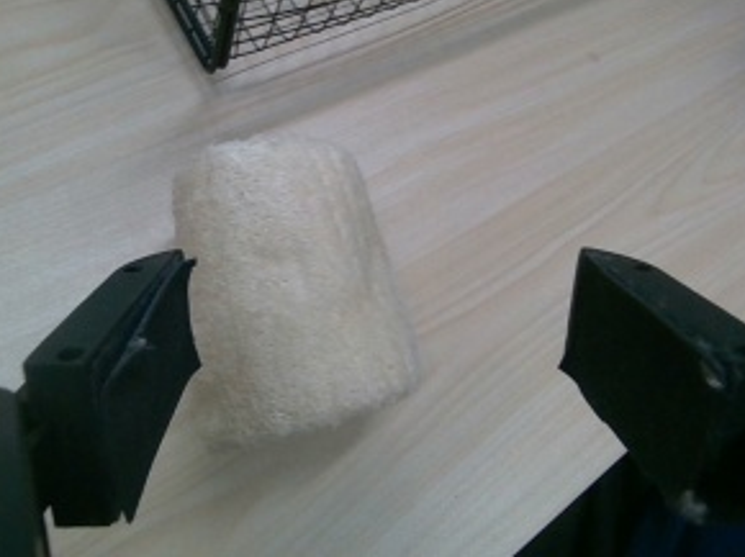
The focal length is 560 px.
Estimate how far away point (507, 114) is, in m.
0.25
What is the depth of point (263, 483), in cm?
18.3
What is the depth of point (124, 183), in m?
0.20
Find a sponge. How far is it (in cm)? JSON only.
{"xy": [296, 311], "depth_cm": 13.7}
